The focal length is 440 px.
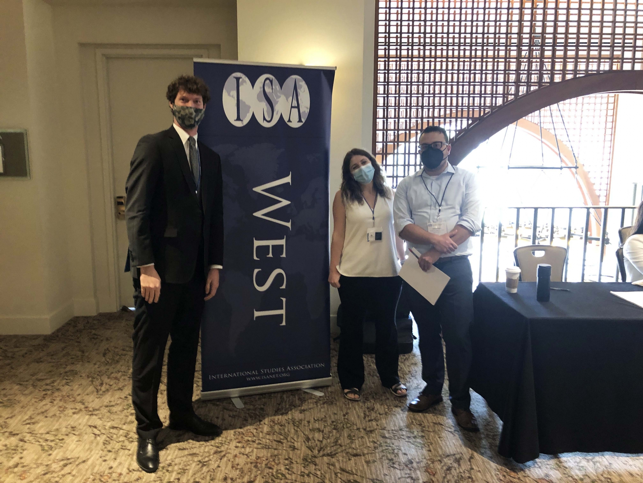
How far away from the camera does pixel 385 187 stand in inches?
94.4

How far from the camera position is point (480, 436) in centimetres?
210

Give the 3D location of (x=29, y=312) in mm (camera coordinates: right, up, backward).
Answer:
(-2301, -559, -3463)

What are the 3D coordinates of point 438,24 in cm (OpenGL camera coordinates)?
(91, 168, -341)

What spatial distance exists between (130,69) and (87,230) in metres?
1.41

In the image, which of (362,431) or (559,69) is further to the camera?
(559,69)

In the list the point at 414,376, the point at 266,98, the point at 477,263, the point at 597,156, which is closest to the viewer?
the point at 266,98

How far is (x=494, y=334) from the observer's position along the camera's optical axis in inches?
80.9

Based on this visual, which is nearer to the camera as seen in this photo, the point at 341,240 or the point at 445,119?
the point at 341,240

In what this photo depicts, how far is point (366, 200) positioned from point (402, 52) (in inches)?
68.1

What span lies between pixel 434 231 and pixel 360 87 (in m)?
1.52

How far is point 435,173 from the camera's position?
226 centimetres

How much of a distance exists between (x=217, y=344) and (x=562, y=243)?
6.80 meters

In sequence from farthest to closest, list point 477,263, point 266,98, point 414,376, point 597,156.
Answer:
point 597,156 → point 477,263 → point 414,376 → point 266,98

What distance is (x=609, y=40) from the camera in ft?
11.8

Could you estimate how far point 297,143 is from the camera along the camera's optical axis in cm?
238

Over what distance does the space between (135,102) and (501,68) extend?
3.04 meters

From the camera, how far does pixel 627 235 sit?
117 inches

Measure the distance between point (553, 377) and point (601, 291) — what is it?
2.07ft

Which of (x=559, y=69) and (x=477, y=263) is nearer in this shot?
(x=559, y=69)

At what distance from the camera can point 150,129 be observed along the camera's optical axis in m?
3.77

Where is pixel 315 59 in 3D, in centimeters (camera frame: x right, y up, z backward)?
(-5, 132, -319)

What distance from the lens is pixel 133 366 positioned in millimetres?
1903
